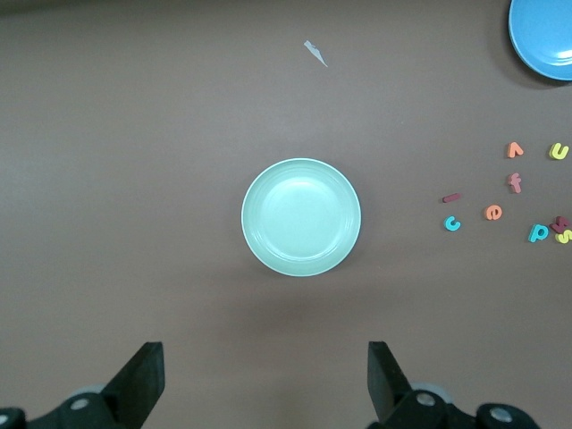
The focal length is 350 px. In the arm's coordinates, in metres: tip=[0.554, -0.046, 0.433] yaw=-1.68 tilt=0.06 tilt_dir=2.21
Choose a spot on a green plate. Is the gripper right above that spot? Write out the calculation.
Green plate: at (300, 206)
Spot straight below the gripper: (294, 221)
Error right in the image ≈ 0.010 m
Error up in the image ≈ 0.026 m
Image right, in the arm's axes = (cos(yaw), sin(yaw)) = (cos(-1.68), sin(-1.68)) = (-0.109, -0.994)
Image up, in the arm's axes = (-sin(yaw), cos(yaw)) = (0.994, -0.109)
Move = error right × image right + error up × image up = 0.010 × (-0.109, -0.994) + 0.026 × (0.994, -0.109) = (0.025, -0.013) m
Target = tip + move = (0.554, -0.046) + (0.025, -0.013) = (0.579, -0.059) m
Length of the move = √(0.025² + (-0.013)²) = 0.028 m
Lined up (within 0.02 m)? 0.028 ≥ 0.02, so no
